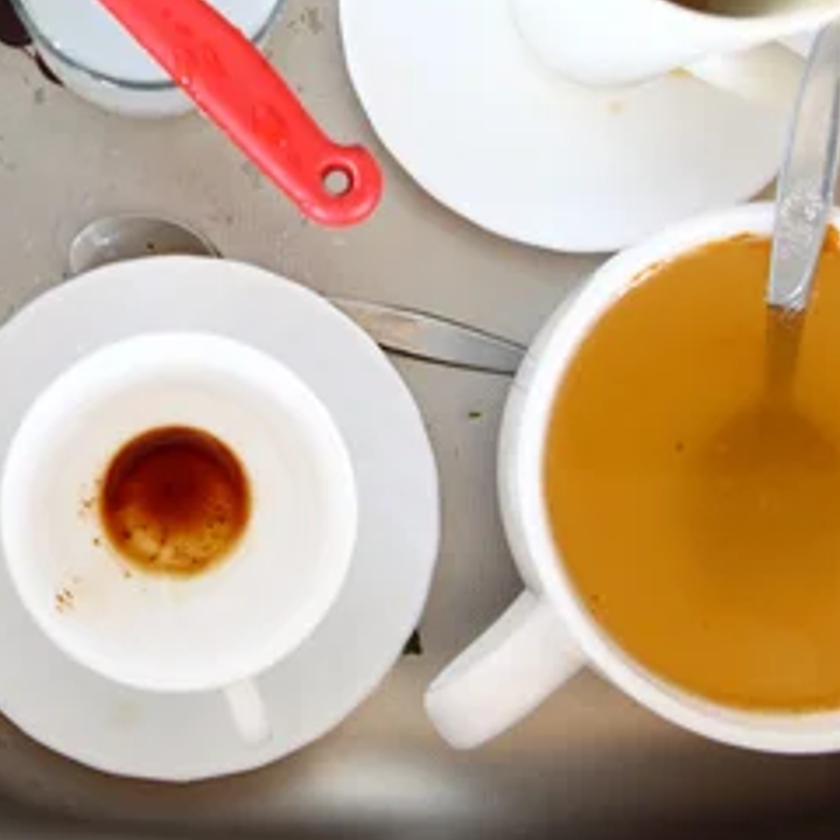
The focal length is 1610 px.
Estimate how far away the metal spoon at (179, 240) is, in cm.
55.3
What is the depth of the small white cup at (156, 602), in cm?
52.0
